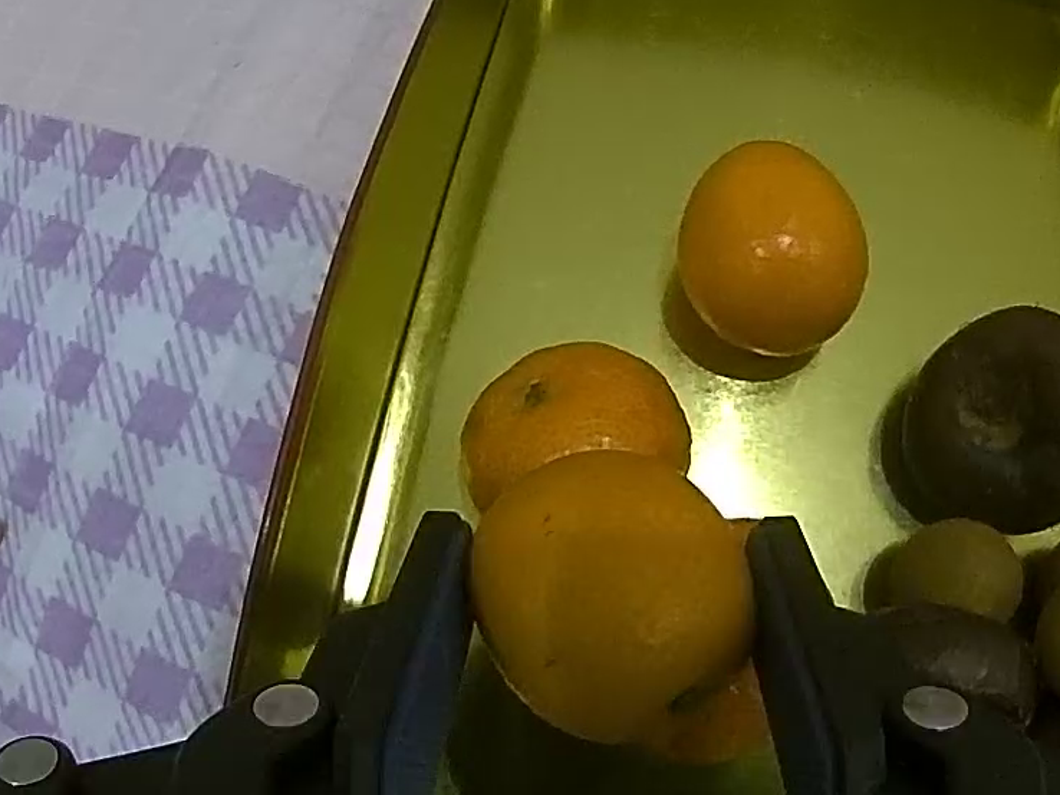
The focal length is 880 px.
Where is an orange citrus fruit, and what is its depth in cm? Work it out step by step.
Pixel: (772, 260)
Edges: (698, 177), (844, 324)
Size in the image = √((844 - 698)² + (324 - 177)²) = 207 px
Actual size ≈ 3.8 cm
Depth = focal length · actual size / size in the image = 880 · 3.8 / 207 = 16.2 cm
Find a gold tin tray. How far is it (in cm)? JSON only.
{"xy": [1011, 59], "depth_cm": 21.1}
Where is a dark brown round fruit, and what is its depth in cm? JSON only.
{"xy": [1011, 422], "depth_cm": 14.7}
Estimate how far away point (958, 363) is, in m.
0.155
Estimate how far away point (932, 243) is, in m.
0.188
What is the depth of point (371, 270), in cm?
14.1
